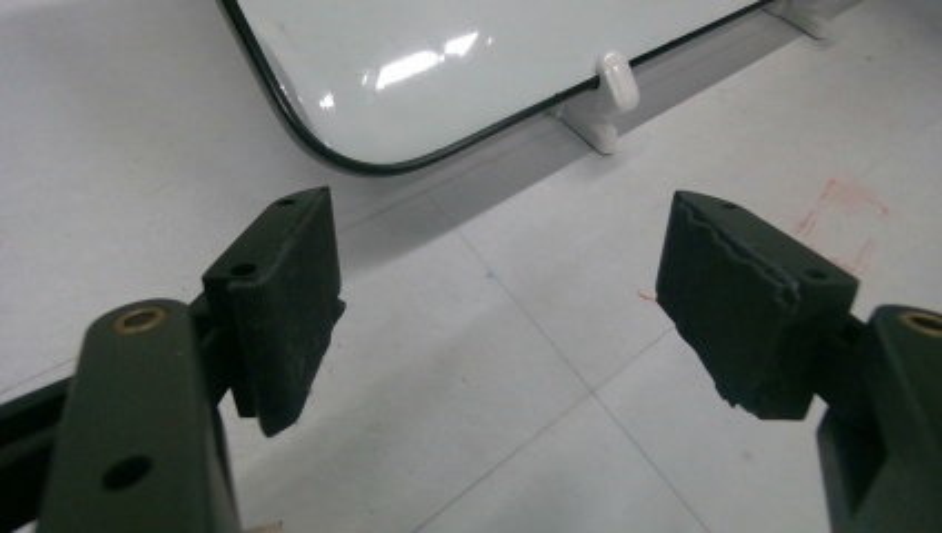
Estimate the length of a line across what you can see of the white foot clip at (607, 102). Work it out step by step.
True span ≈ 3.3 cm
Edges: (580, 137), (632, 73)
Span in the image = √((632 − 580)² + (137 − 73)²) = 82 px
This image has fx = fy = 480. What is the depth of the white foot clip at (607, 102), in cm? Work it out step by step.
Distance from the camera = focal length × true span / span in the image = 480 × 3.3 / 82 = 19.3 cm
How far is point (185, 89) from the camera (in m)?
0.198
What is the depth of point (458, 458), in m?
0.132
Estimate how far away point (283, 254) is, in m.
0.080
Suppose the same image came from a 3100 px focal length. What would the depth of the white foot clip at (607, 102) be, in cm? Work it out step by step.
Distance from the camera = focal length × true span / span in the image = 3100 × 3.3 / 82 = 124.8 cm
